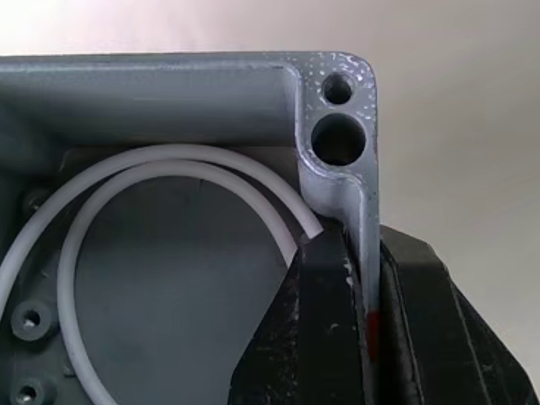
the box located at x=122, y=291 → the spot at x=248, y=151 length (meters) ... 0.035
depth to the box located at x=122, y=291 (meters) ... 0.108
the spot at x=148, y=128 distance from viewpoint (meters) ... 0.102
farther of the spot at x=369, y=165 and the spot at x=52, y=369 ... spot at x=52, y=369
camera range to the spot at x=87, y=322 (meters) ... 0.108
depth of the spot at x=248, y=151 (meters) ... 0.112
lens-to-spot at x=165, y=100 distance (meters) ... 0.089
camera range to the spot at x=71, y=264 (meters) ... 0.108
